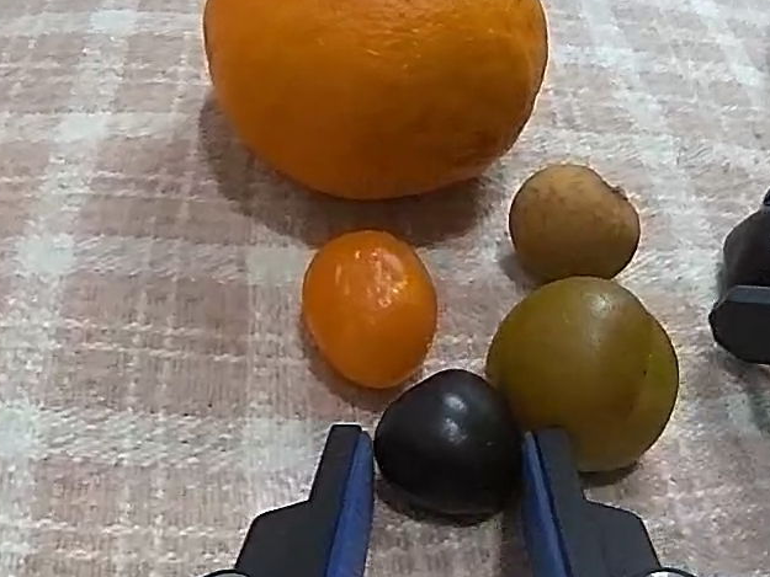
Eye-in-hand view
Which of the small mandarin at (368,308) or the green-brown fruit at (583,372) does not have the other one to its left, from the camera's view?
the small mandarin
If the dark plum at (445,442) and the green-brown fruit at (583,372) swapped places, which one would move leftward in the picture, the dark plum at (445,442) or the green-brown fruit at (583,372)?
the green-brown fruit
